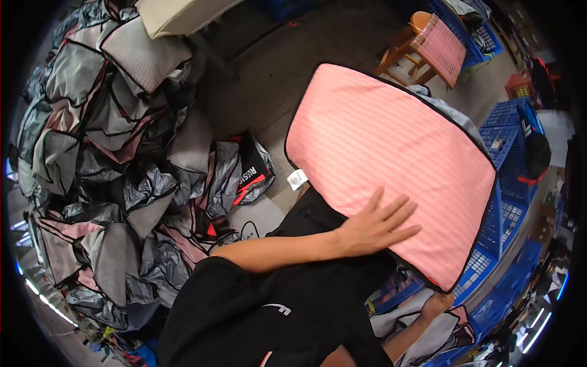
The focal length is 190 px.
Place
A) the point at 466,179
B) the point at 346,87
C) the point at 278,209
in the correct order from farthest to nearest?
the point at 278,209 > the point at 346,87 > the point at 466,179

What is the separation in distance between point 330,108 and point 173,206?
0.935 m

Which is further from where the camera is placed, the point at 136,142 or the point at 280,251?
the point at 136,142

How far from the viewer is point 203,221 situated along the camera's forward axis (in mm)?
980

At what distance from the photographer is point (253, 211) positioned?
1.127m

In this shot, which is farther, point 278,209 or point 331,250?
point 278,209

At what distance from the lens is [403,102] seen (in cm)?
36.1

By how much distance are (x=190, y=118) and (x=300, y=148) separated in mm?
678

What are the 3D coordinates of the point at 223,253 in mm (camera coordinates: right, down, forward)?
(-142, 145, 341)

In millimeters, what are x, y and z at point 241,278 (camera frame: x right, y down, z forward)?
(-83, 155, 265)

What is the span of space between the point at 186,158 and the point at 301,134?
603mm

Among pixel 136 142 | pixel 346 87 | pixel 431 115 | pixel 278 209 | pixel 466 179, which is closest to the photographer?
pixel 466 179

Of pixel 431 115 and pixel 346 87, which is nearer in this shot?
pixel 431 115

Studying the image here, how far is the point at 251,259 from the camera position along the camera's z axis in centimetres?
33.8

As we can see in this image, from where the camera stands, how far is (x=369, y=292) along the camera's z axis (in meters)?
0.427

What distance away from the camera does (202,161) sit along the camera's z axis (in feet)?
2.742

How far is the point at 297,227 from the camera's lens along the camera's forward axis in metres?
0.449

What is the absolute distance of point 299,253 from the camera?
33.7 cm

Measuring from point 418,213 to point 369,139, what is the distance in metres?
0.197

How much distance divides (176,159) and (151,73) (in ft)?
1.405

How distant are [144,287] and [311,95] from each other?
1181 millimetres

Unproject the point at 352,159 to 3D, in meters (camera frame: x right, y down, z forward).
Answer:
(0.133, -0.049, 0.405)

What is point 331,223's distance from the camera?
1.314 ft
